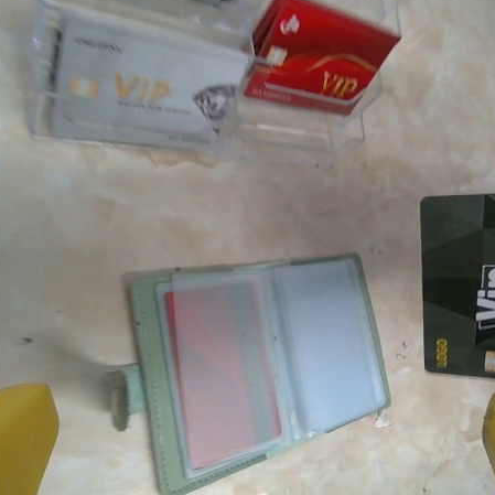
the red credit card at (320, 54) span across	6 cm.
